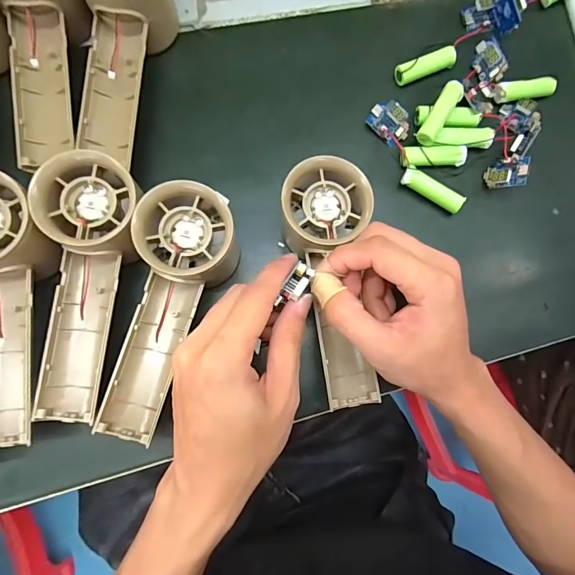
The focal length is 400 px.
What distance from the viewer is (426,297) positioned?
0.205 m

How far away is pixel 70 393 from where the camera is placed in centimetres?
25.5

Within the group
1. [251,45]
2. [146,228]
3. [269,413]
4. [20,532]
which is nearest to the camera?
[269,413]

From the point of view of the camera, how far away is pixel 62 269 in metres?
0.262

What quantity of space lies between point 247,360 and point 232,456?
0.050m

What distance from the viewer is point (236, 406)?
7.56 inches

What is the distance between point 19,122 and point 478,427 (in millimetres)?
358

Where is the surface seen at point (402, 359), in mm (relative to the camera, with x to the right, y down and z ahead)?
(67, 42, 219)

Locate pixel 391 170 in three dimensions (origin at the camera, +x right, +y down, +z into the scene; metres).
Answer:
(0.083, -0.091, 0.310)

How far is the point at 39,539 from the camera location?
870mm

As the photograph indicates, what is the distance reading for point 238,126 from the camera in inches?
12.56

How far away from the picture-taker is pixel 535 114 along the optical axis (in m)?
0.312

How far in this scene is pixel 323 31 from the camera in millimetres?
333

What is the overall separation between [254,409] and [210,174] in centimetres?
18.6

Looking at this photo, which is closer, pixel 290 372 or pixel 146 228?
pixel 290 372

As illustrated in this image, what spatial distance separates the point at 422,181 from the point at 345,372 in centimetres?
15.6

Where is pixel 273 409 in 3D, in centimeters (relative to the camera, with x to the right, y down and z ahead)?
(-0.6, 6.4, 20.6)

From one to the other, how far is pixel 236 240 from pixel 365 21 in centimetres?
21.3

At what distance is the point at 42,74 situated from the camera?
0.967 feet

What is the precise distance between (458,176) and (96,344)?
0.288 metres

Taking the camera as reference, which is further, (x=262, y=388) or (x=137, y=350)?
(x=137, y=350)

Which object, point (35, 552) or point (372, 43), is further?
point (35, 552)

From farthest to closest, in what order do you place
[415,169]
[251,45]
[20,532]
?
[20,532]
[251,45]
[415,169]
